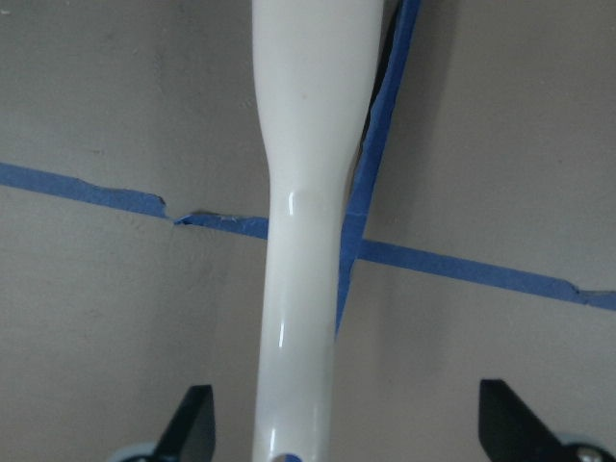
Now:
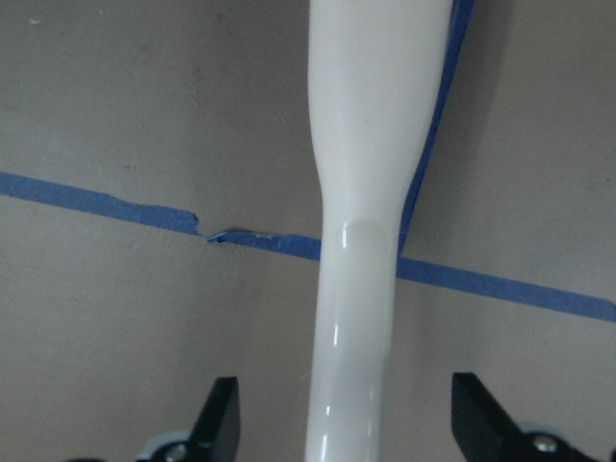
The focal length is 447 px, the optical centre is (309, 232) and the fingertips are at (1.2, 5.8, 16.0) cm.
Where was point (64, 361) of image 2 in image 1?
[38, 343]
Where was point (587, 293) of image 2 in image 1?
[545, 273]
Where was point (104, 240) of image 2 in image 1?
[74, 223]
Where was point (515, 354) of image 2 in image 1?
[477, 335]
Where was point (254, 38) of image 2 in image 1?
[214, 26]
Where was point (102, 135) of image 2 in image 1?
[71, 120]
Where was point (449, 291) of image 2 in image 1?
[410, 272]
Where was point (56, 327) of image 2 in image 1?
[30, 310]
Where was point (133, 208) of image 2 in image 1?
[102, 192]
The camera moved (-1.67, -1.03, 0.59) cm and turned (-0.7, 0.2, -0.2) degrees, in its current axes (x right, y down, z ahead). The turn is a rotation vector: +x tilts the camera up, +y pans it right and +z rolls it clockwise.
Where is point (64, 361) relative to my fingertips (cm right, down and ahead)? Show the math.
In image 1: (38, 343)
Lens distortion: small
Without the rotation = (38, 343) rotated by (0.7, -0.2, 0.2) degrees = (36, 337)
Disparity in x = 36 − 64 = -28 px
Pixels from centre = 36 − 309 = -273 px
Depth = (focal length × move right − pixels from centre × move ahead) / disparity = (447 × (-1.67) − (-273) × 0.59) / (-28) = (-746.49 − (-161.07)) / (-28) = -585.42 / (-28) = 20.9 cm
Right of the camera = (x − centre x) × depth / focal length = (64 − 309) × 20.9 / 447 = -11.5 cm
Down from the camera = (y − centre y) × depth / focal length = (361 − 232) × 20.9 / 447 = 6.0 cm
From the fingertips = (right, down, depth) − fingertips = (-11.5, 6.0, 20.9) − (1.2, 5.8, 16.0) = (-12.7, 0.2, 4.9) cm
Between the fingers? no
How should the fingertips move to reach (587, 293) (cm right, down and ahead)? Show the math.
In image 1: (545, 273)
Lens distortion: small
Without the rotation = (545, 273) rotated by (0.7, -0.2, 0.2) degrees = (543, 268)
Disparity in x = 543 − 587 = -44 px
Pixels from centre = 543 − 309 = 234 px
Depth = (focal length × move right − pixels from centre × move ahead) / disparity = (447 × (-1.67) − 234 × 0.59) / (-44) = (-746.49 − 138.06) / (-44) = -884.55 / (-44) = 20.1 cm
Right of the camera = (x − centre x) × depth / focal length = (587 − 309) × 20.1 / 447 = 12.5 cm
Down from the camera = (y − centre y) × depth / focal length = (293 − 232) × 20.1 / 447 = 2.7 cm
From the fingertips = (right, down, depth) − fingertips = (12.5, 2.7, 20.1) − (1.2, 5.8, 16.0) = (11.3, -3.1, 4.1) cm
Between the fingers? no
